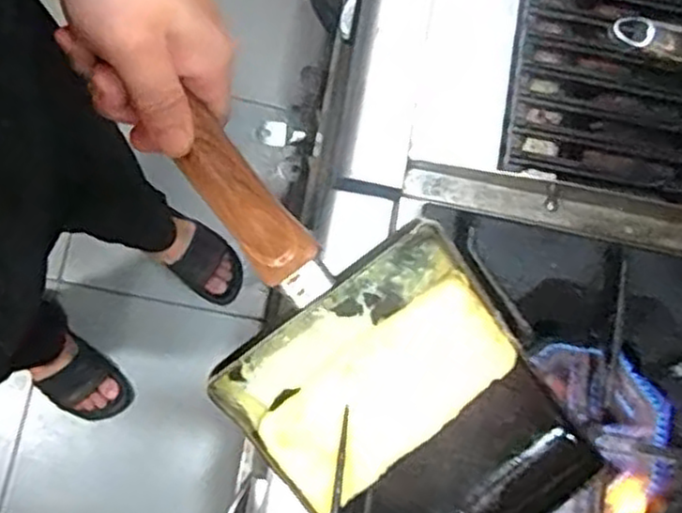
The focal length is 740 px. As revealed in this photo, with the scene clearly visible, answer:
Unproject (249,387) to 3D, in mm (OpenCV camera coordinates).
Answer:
(-53, 76, 433)

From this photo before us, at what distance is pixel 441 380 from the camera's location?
1.423 feet

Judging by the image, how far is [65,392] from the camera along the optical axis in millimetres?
1265

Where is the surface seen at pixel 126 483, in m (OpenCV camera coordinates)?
(-0.374, 0.394, 1.307)

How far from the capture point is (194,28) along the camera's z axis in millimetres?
332

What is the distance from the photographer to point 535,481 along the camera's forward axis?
44.2 centimetres

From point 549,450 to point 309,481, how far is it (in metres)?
0.144

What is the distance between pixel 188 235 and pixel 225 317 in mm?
168

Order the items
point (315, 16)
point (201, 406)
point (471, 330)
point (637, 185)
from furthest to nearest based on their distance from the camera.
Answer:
point (201, 406), point (315, 16), point (637, 185), point (471, 330)

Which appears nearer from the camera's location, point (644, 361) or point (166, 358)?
point (644, 361)

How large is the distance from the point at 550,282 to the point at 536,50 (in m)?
0.189

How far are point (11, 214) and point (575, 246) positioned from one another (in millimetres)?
448

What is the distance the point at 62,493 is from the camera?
1.298 metres

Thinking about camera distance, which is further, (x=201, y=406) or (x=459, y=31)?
(x=201, y=406)

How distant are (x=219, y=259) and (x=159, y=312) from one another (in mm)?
149

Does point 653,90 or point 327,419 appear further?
point 653,90

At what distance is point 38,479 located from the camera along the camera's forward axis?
4.257 feet

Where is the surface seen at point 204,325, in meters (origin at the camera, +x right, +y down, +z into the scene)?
(-0.249, 0.126, 1.365)

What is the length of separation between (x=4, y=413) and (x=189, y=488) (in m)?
0.343

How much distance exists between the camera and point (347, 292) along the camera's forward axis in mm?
428

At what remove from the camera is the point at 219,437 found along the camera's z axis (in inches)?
52.38

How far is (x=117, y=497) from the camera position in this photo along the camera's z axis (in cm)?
130.1

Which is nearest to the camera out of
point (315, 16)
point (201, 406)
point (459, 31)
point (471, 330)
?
point (471, 330)
